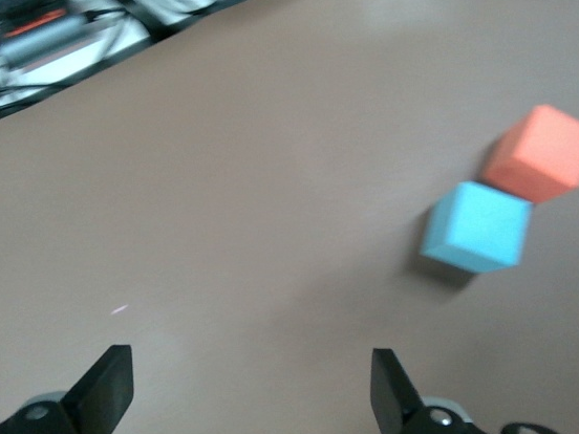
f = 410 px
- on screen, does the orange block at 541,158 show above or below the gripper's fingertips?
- In the photo, the orange block at 541,158 is above the gripper's fingertips.
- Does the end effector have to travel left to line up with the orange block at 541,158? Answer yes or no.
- No.
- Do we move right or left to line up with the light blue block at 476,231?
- In this image, the light blue block at 476,231 sits on the gripper's right.
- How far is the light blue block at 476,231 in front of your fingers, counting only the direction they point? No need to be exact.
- The approach-axis offset between the TCP and the light blue block at 476,231 is 7 in.
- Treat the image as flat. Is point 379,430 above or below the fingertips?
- In the image, point 379,430 is below the fingertips.
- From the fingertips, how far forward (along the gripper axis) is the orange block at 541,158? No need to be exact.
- For the fingertips to be even with the orange block at 541,158, the arm must advance 8 in.
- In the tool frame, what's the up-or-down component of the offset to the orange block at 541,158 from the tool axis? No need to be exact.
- In the eye-in-hand camera, the up/down gap between the gripper's aim and the orange block at 541,158 is 4 in up.
